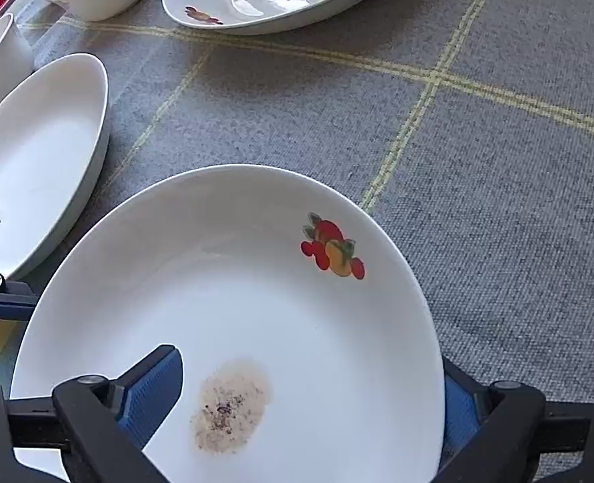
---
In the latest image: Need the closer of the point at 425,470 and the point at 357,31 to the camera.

The point at 425,470

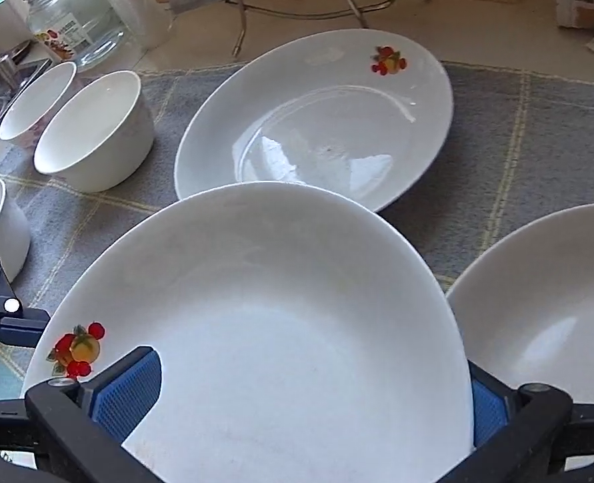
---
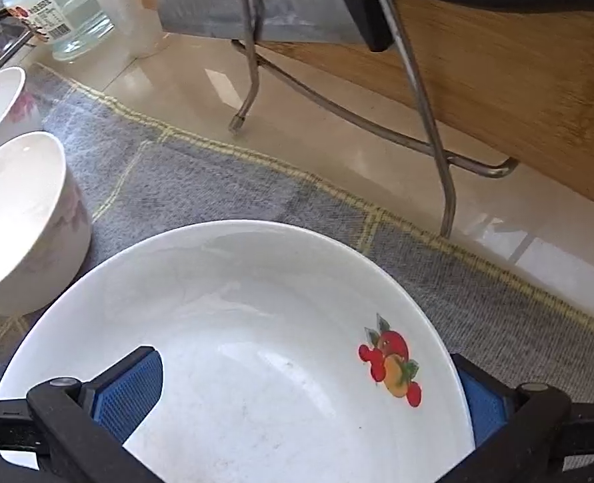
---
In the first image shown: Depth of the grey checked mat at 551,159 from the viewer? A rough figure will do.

Approx. 17 centimeters

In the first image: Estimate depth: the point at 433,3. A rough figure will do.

Approx. 23 centimeters

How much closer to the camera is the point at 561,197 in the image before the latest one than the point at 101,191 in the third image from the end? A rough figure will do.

4 centimeters

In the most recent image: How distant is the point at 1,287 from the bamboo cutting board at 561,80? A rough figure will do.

Approx. 24 centimeters

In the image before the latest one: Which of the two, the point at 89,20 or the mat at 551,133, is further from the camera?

The point at 89,20

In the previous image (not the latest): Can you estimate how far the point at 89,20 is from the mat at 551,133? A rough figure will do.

Approx. 51 centimeters

